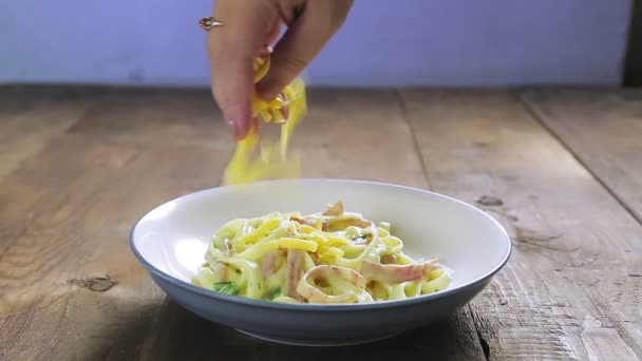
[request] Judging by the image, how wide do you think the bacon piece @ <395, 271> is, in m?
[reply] 0.010 metres
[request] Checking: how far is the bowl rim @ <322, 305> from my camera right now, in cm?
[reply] 66.7 centimetres
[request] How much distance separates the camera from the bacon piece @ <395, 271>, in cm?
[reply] 74.7 centimetres
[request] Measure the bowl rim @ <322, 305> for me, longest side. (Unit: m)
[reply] 0.197 metres
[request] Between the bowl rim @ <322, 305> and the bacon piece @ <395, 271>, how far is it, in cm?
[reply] 9.1 centimetres
